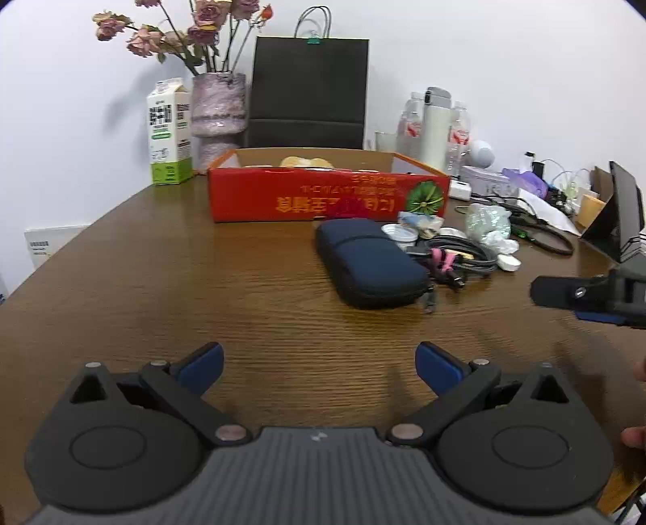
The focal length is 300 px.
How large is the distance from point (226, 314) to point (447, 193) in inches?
13.20

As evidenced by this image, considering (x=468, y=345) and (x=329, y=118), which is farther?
(x=329, y=118)

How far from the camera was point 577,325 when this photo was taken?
212mm

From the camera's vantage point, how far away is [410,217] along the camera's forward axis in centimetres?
32.7

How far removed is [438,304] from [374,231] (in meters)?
0.096

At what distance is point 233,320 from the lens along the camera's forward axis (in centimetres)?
21.0

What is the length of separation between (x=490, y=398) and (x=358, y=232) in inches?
8.53

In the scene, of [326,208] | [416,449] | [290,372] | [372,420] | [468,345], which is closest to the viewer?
[416,449]

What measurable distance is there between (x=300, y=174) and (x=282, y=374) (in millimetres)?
253

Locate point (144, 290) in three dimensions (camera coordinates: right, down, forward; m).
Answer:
(-0.157, 0.018, 0.235)

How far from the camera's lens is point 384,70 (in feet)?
2.053

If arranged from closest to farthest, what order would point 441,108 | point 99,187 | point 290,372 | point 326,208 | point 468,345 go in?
point 290,372, point 468,345, point 326,208, point 441,108, point 99,187

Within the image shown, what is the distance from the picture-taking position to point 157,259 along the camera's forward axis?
0.932 feet

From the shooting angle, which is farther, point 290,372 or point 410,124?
point 410,124

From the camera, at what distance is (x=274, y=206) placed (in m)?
0.369

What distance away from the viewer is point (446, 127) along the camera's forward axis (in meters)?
0.572

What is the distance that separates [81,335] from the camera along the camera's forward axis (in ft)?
0.577

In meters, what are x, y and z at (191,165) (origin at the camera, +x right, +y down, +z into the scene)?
(-0.291, -0.236, 0.607)

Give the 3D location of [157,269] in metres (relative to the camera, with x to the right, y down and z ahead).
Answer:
(-0.160, -0.001, 0.266)

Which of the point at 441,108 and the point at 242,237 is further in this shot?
the point at 441,108

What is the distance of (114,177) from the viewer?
0.708 meters

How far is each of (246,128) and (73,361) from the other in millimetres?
596

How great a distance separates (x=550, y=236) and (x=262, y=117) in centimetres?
62.3
